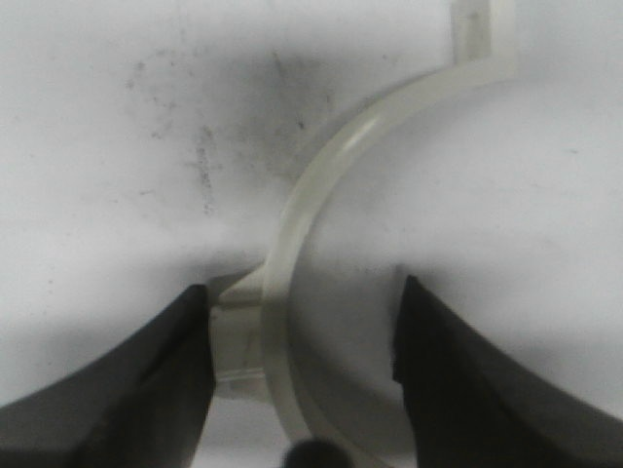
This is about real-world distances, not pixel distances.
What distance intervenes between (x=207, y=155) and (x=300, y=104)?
0.026 m

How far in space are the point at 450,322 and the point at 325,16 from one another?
7.6cm

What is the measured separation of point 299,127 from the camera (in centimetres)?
11.9

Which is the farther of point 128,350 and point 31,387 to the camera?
point 31,387

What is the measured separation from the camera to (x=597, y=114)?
0.123 m

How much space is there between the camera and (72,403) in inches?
2.73

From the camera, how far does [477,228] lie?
12.5 cm

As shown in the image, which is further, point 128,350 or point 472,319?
point 472,319

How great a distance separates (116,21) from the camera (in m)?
0.114

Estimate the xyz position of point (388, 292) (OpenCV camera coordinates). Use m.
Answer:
(0.020, 0.021, 0.126)

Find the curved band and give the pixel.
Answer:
[292,244]

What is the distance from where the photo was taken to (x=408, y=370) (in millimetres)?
115

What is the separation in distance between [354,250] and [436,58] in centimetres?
5.2

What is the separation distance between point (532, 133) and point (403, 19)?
44 mm

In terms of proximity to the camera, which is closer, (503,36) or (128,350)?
(128,350)

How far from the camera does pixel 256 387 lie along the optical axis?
0.121m

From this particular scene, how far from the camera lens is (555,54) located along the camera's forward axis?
120mm

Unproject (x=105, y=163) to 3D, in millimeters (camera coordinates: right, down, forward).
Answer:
(-51, -12, 118)
